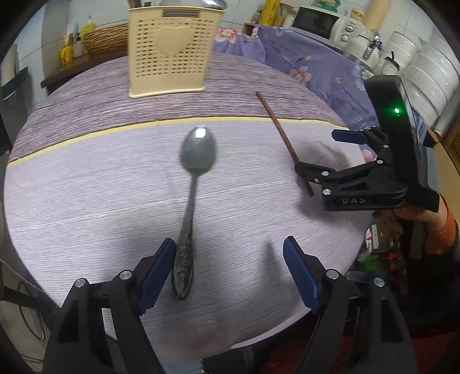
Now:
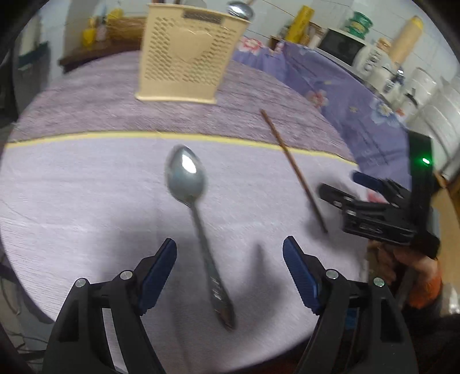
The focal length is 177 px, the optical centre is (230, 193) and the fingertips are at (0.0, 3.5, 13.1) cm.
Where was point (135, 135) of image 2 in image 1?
[136, 126]
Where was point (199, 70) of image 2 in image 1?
[185, 62]
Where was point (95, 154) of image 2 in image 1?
[101, 149]
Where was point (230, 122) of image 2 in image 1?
[222, 103]
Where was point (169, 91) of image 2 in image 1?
[160, 85]
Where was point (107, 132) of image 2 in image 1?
[108, 129]
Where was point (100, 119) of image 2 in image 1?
[99, 120]
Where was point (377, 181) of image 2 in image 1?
[360, 134]
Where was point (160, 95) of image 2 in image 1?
[152, 90]
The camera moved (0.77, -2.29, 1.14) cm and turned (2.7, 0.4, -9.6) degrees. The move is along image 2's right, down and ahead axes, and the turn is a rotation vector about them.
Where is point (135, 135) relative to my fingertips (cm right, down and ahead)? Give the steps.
Match in image 1: (136, 126)
Lens distortion: too large to triangulate
Depth by eye: about 17.2 cm
Right of the camera: about -10.8 cm
Down from the camera: about -6.6 cm
Offset = (right, down, depth) - fingertips = (-10.8, -6.6, 17.2) - (0.0, 3.5, 13.1) = (-10.8, -10.1, 4.1) cm
Between the fingers? no
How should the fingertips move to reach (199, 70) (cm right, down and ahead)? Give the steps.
Match in image 1: (185, 62)
Lens distortion: too large to triangulate
Depth by eye: about 20.8 cm
Right of the camera: about -4.5 cm
Down from the camera: about -17.8 cm
Offset = (right, down, depth) - fingertips = (-4.5, -17.8, 20.8) - (0.0, 3.5, 13.1) = (-4.5, -21.3, 7.7) cm
Between the fingers? no
